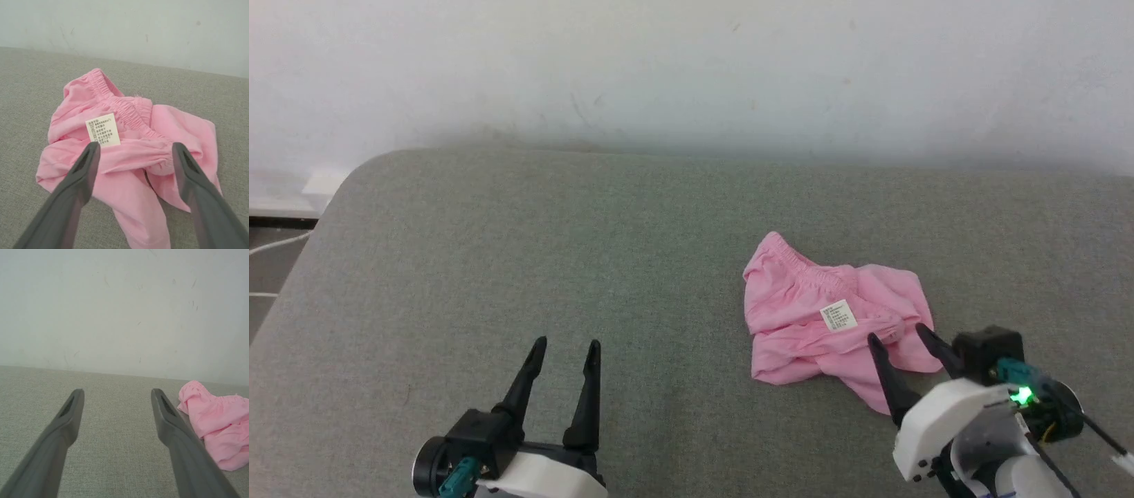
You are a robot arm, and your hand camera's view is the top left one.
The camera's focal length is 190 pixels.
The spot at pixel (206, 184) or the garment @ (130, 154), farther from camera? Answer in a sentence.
The garment @ (130, 154) is the more distant one.

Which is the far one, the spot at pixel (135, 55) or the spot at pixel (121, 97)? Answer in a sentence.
My answer is the spot at pixel (135, 55).

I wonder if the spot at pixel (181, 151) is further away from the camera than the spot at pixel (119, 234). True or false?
False.

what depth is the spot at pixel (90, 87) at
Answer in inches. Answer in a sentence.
The spot at pixel (90, 87) sits about 9.1 inches away.

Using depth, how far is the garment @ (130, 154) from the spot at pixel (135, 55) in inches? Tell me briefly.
18.2 inches or so.

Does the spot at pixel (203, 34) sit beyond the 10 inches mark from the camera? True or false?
True.

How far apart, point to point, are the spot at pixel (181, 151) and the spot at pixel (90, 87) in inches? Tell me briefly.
About 6.5 inches, straight-line.

